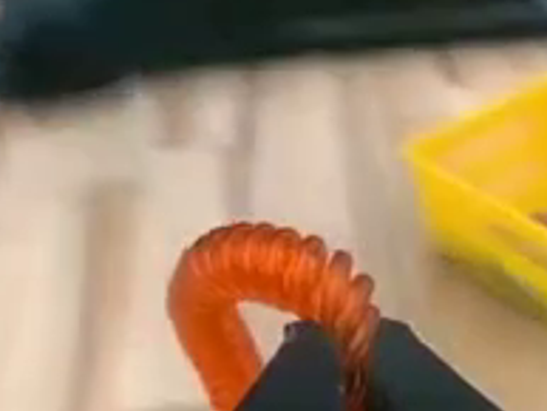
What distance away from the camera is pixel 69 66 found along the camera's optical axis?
11.0 centimetres

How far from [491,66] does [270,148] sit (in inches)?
6.63

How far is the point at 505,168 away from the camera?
0.46 metres

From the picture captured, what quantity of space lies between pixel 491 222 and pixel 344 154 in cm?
14.9

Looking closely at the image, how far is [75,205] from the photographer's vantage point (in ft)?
1.67

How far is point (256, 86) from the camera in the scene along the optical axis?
0.61m

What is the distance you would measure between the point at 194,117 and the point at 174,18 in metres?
0.46

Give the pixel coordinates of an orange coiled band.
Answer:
[256,287]

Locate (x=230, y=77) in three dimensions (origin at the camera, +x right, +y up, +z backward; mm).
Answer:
(-29, 86, -623)

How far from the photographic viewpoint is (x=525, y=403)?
1.206 feet

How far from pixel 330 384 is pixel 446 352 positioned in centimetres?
32.0

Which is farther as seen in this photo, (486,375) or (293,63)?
(293,63)

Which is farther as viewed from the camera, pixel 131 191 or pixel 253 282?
pixel 131 191

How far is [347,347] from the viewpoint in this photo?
0.320 ft

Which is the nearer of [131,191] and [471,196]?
[471,196]

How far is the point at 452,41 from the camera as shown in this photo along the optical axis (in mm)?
632

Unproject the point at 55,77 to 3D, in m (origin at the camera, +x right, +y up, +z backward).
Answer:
(-0.026, 0.015, -0.110)

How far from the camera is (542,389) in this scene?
37.3cm
